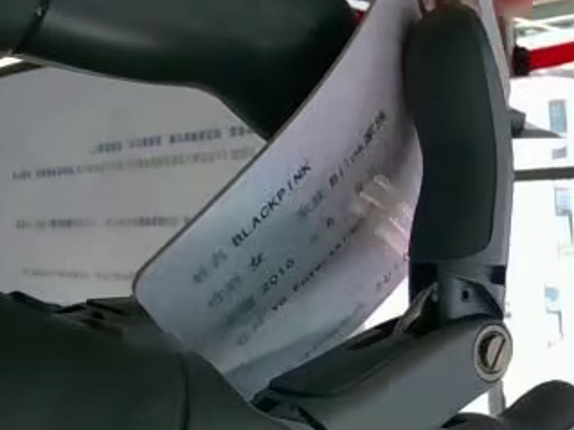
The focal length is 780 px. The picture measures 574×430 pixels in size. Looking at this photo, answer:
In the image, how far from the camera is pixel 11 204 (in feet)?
16.456

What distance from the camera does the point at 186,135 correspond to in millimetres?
3883

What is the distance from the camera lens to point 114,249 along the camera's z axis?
4.342 m

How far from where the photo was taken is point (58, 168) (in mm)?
4653

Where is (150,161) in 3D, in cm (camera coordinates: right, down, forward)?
(-66.1, -27.3, 407.9)

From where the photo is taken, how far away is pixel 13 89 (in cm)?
496.5

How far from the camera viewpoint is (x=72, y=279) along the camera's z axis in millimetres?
4626

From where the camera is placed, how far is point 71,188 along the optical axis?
4571 millimetres

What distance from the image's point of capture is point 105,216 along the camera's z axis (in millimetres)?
4374

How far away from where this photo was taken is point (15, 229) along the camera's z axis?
5.008 m
